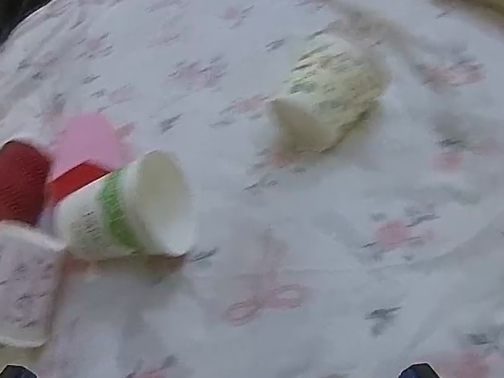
If the white paper cup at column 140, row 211 were slid sideways to the nearer side edge of the photo, which edge would it reach, left or right? -> left
Which way should the camera turn, left or right, for the white paper cup to still be visible after whatever is at the centre of the current view has left the frame? -> left
